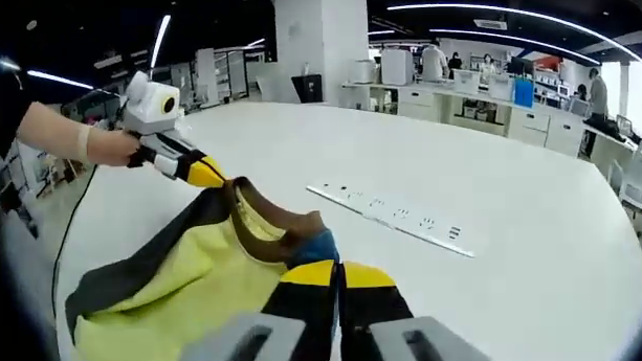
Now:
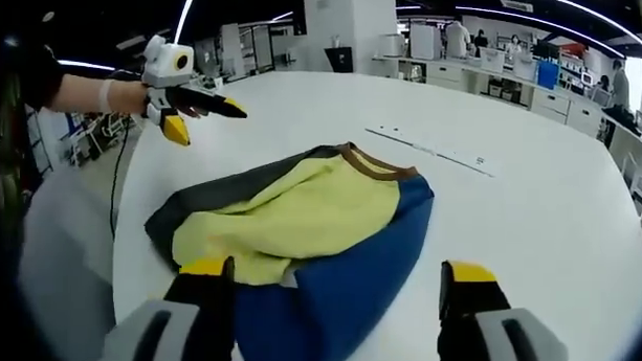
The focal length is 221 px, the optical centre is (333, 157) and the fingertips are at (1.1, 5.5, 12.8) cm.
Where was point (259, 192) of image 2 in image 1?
[141, 287]
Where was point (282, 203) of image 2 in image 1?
[179, 307]
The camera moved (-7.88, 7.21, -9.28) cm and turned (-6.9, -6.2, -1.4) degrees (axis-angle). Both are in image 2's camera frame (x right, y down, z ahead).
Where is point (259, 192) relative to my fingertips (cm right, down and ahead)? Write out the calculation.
In image 1: (141, 287)
Lens distortion: too large to triangulate
Depth ≈ 30.2 cm
Right of the camera ≈ -10.7 cm
Down from the camera ≈ 4.9 cm
From the fingertips = (right, down, depth) - fingertips = (-10.7, 4.9, 30.2) - (1.1, 5.5, 12.8) = (-11.8, -0.6, 17.4) cm
Would the fingertips close on that exact spot? no
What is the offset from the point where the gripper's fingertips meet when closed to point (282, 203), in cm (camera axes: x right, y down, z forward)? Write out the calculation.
In image 1: (179, 307)
Lens distortion: too large to triangulate
Depth ≈ 28.9 cm
Right of the camera ≈ -6.9 cm
Down from the camera ≈ 6.2 cm
From the fingertips = (right, down, depth) - fingertips = (-6.9, 6.2, 28.9) - (1.1, 5.5, 12.8) = (-8.0, 0.7, 16.1) cm
Would the fingertips close on that exact spot? no
